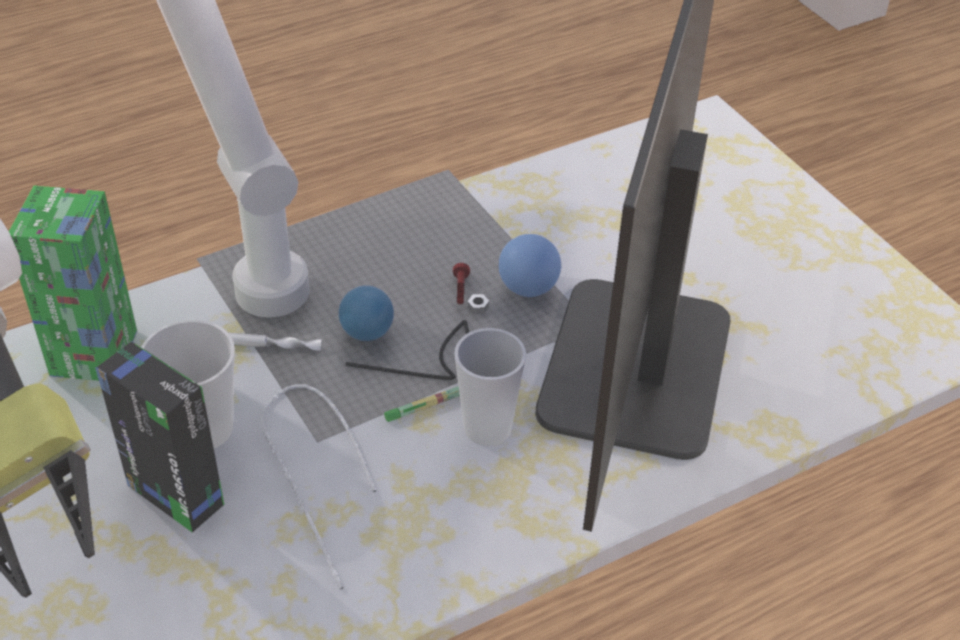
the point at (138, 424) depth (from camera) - 1.12 m
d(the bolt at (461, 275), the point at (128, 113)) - 1.61 m
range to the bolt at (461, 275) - 1.41 m
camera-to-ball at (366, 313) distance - 1.32 m
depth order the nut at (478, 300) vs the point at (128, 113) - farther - the point at (128, 113)
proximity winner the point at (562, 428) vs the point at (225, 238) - the point at (562, 428)
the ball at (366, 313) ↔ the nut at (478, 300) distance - 0.14 m
